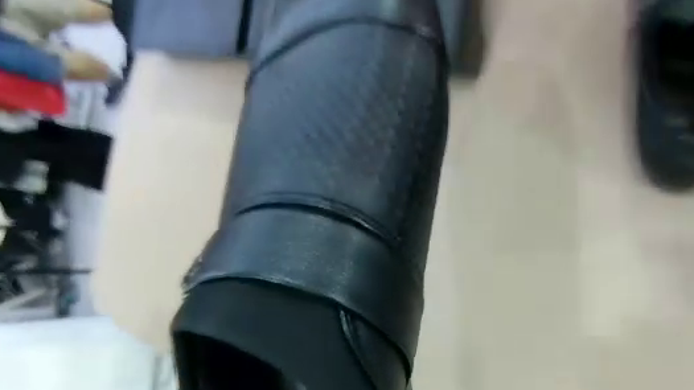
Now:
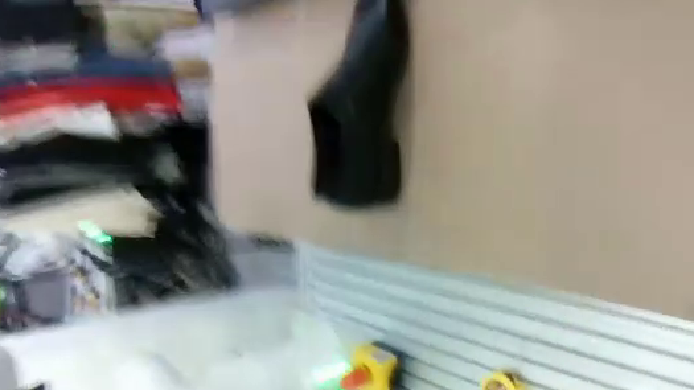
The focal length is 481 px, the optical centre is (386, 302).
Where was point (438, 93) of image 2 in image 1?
[459, 297]
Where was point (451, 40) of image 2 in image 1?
[498, 233]
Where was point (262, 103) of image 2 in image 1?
[179, 189]
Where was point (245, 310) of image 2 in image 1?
[87, 352]
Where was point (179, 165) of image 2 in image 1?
[43, 179]
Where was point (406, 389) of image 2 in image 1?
out of view
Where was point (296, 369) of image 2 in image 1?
out of view
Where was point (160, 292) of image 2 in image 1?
out of view
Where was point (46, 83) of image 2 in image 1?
out of view
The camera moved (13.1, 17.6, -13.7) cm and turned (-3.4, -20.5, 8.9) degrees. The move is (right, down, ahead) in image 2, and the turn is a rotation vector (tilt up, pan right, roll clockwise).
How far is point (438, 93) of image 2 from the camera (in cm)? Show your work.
In image 1: (459, 297)
Lens distortion: too large to triangulate
Depth by eye: about 47.5 cm
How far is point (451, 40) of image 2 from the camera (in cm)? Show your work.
In image 1: (498, 233)
Lens distortion: too large to triangulate
Depth by eye: about 44.6 cm
